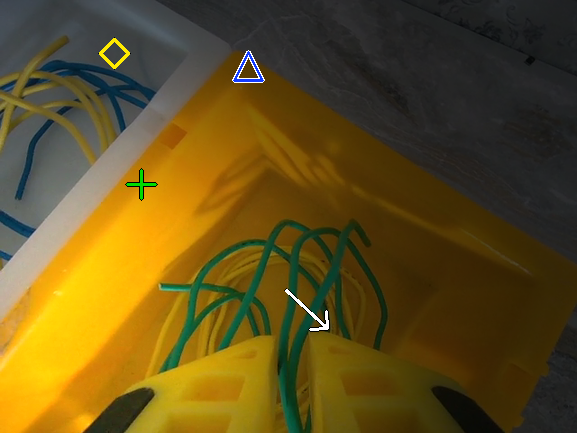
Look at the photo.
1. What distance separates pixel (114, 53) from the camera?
0.152 m
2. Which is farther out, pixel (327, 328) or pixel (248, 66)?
pixel (327, 328)
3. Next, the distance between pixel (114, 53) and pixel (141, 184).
0.086 m
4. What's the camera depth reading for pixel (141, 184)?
0.102 m
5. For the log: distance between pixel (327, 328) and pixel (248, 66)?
0.111 m
